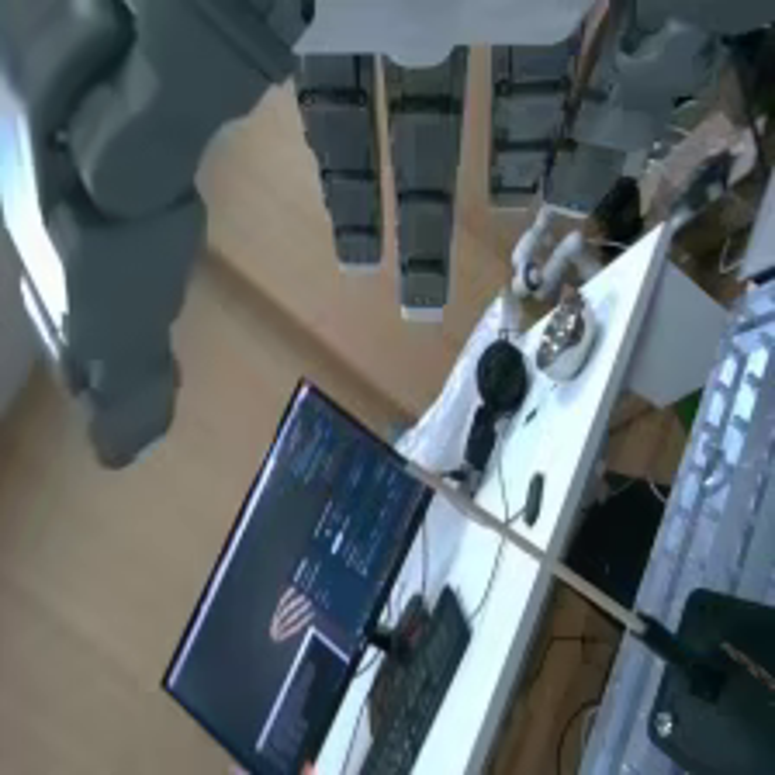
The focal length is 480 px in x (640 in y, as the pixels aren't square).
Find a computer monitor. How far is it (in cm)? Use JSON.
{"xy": [313, 589], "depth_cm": 94.8}
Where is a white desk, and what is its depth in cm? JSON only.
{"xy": [503, 648], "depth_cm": 60.2}
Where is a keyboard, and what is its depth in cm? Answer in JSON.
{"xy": [420, 683], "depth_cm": 76.8}
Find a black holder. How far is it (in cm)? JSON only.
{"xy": [714, 666], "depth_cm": 23.6}
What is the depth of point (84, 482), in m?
2.626
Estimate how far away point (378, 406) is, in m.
2.797
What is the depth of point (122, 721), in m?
2.506
